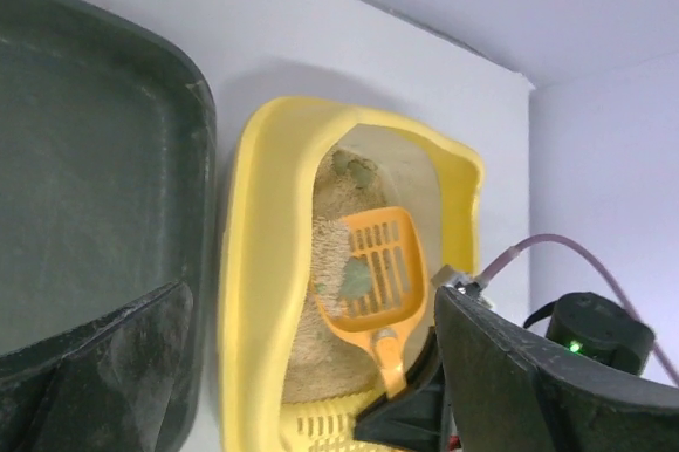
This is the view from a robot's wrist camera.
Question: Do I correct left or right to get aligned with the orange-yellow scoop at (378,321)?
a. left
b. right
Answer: b

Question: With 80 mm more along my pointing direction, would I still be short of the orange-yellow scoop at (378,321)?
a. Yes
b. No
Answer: a

